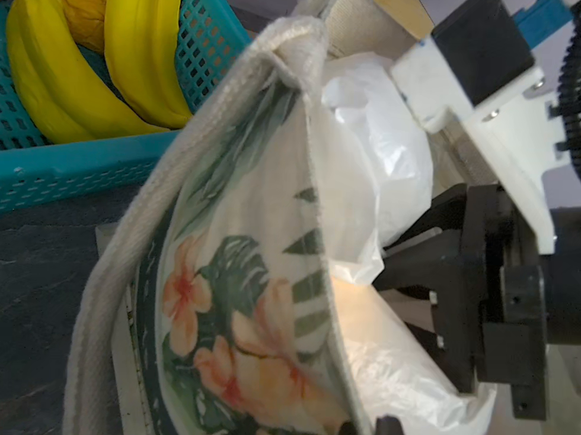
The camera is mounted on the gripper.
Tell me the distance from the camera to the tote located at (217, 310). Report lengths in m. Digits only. 0.123
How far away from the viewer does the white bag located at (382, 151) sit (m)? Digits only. 0.132
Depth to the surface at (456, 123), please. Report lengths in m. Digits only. 0.137
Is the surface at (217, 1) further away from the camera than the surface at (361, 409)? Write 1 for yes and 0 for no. 1
